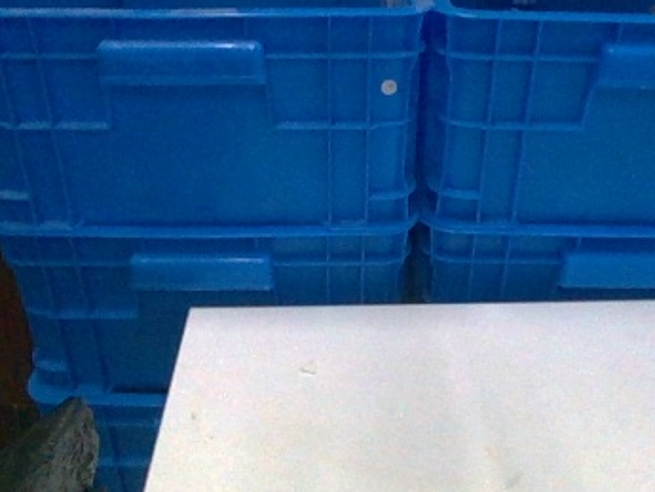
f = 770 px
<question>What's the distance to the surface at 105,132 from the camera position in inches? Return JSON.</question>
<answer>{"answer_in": 20.5}</answer>
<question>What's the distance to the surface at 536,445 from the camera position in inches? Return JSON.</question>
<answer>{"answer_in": 17.5}</answer>
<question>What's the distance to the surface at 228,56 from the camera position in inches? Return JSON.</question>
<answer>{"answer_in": 18.9}</answer>
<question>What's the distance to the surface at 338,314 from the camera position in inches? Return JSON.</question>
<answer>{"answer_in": 22.1}</answer>
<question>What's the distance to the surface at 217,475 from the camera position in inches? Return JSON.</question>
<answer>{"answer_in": 16.9}</answer>
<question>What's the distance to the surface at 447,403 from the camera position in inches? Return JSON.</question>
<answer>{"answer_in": 18.8}</answer>
